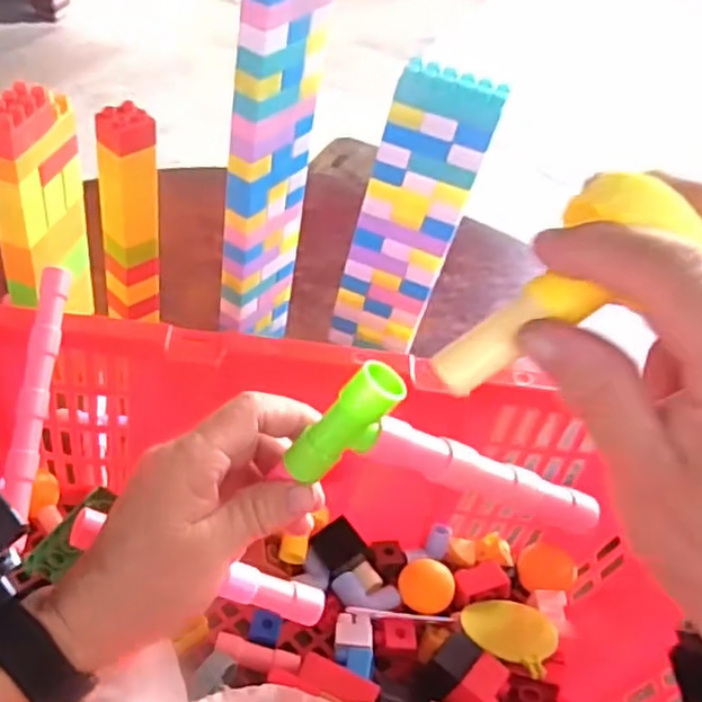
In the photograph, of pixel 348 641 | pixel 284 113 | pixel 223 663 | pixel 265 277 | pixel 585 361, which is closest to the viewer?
pixel 585 361

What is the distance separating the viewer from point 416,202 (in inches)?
22.53

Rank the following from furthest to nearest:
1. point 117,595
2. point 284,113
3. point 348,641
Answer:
1. point 284,113
2. point 348,641
3. point 117,595

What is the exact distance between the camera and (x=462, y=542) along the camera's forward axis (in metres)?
0.55

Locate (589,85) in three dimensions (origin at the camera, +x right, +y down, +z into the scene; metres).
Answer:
(0.604, -0.693, 2.285)

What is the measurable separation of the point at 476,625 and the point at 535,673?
44 mm

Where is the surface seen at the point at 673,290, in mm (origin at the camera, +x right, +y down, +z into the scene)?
(78, -13, 212)

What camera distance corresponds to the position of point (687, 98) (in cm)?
220.5

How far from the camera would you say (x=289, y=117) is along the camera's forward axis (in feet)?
1.78

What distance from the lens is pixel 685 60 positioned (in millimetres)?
2245

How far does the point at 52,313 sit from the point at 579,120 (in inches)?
80.72

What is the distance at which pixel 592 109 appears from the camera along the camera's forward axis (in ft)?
7.44

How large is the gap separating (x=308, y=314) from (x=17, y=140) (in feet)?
1.08

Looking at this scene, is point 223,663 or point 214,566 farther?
point 223,663

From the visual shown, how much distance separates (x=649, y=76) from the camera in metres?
2.25

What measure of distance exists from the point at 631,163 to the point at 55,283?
6.470ft

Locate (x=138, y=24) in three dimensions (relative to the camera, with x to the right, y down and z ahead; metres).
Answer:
(-0.642, -0.947, 2.228)

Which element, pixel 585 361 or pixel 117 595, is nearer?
pixel 585 361

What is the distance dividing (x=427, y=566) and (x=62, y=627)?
1.039ft

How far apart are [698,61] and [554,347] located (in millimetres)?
2262

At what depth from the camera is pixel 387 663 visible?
0.49m

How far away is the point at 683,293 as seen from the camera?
0.21 m

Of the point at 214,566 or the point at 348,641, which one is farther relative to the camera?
the point at 348,641
